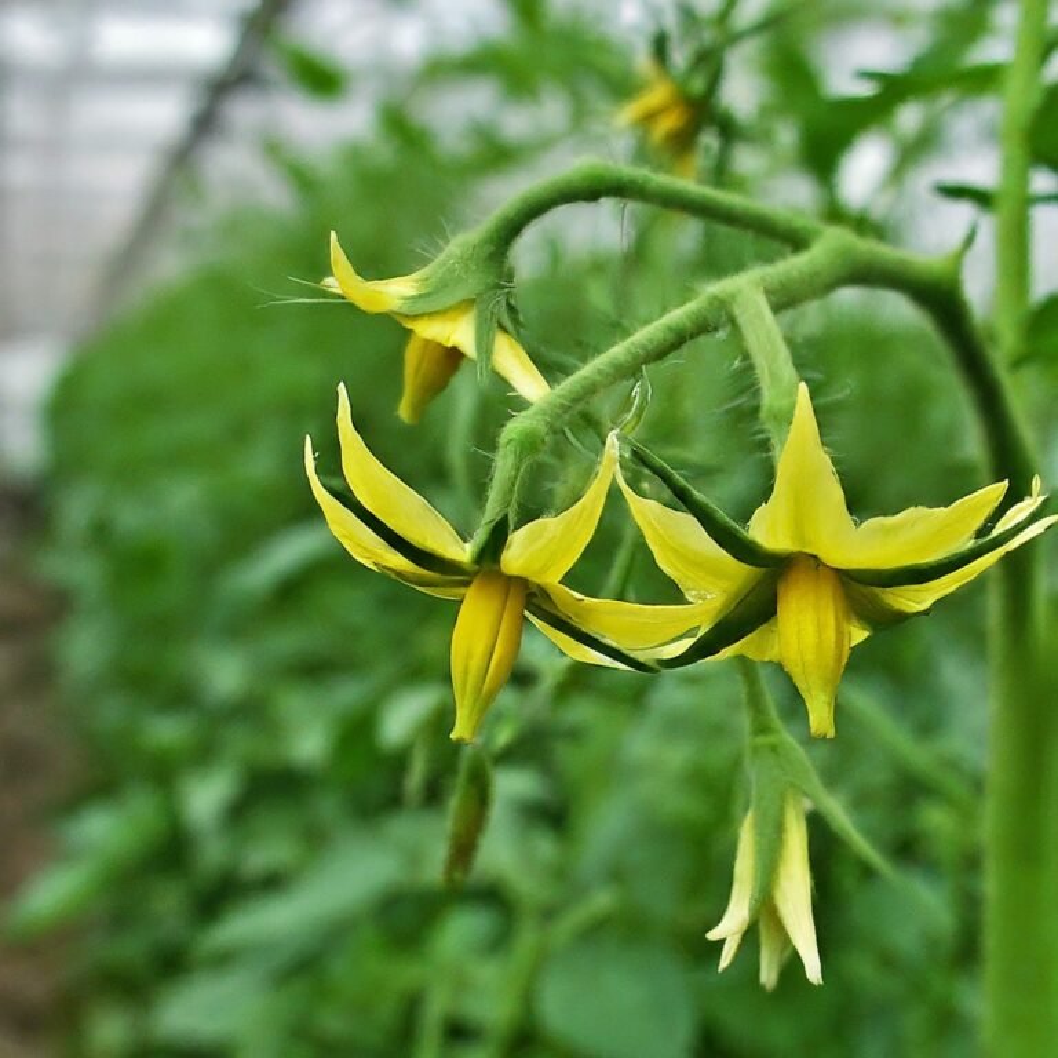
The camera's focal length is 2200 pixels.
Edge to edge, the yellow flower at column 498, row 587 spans 2 centimetres.
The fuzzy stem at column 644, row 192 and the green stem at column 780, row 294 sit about 1 centimetre from each other.
